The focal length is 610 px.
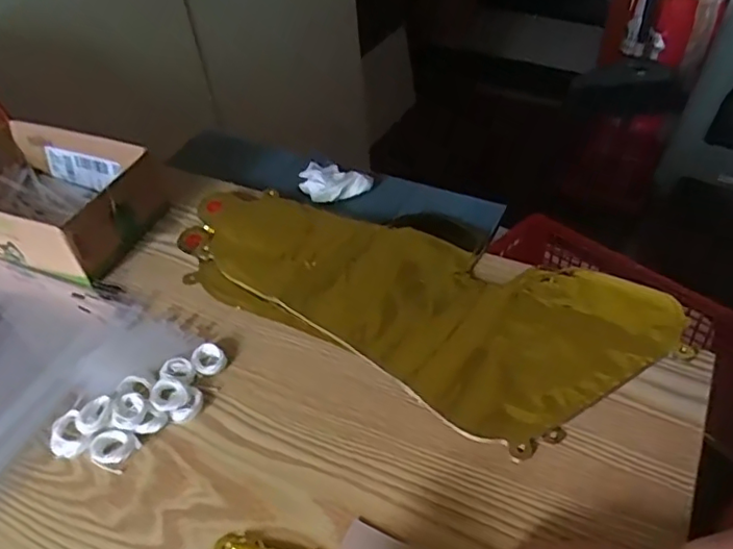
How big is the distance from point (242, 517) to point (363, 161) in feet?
3.982

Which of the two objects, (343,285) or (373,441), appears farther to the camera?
(343,285)

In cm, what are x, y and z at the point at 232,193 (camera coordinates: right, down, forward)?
(-13.9, -8.5, 64.0)

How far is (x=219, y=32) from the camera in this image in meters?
1.206

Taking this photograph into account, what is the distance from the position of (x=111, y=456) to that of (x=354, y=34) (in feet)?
3.935

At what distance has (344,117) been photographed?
4.829ft

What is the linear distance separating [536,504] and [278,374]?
0.216 metres

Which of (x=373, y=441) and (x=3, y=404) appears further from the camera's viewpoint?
(x=3, y=404)

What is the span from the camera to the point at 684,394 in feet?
1.446

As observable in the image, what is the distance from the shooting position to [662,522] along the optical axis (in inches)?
14.83

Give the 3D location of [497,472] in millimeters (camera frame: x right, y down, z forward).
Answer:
(90, 135, 410)

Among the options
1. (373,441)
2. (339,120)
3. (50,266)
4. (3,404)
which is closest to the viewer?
(373,441)

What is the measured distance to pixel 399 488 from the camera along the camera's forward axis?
0.408 metres

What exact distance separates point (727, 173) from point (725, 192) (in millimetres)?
61

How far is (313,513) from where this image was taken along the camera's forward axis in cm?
40.1

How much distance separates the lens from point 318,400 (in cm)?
46.3

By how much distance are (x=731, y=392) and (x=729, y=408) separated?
2.6cm

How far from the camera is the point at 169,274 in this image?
1.904ft

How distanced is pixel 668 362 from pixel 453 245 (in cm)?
21.8

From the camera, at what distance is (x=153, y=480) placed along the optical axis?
429 millimetres

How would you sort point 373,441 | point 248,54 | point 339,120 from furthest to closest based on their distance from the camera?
point 339,120 → point 248,54 → point 373,441

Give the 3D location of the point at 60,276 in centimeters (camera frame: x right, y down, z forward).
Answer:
(-28.6, 0.2, 57.8)

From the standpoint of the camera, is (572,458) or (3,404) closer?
(572,458)
